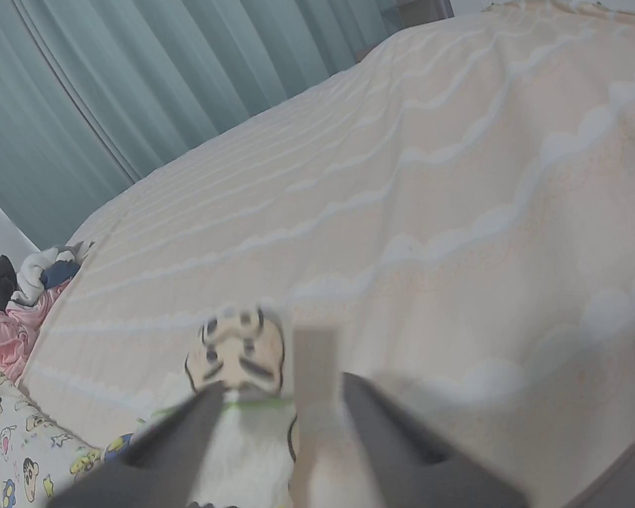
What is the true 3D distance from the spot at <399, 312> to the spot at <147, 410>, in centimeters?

Approximately 18.5 cm.

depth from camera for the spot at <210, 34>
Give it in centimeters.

Around 86.5 cm.

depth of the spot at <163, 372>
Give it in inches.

The spot at <163, 372> sits about 6.5 in away.

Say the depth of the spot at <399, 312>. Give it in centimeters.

The depth is 12.4 cm.

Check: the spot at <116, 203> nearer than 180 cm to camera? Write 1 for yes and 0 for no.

1

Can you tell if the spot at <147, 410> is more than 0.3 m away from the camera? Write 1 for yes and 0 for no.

0

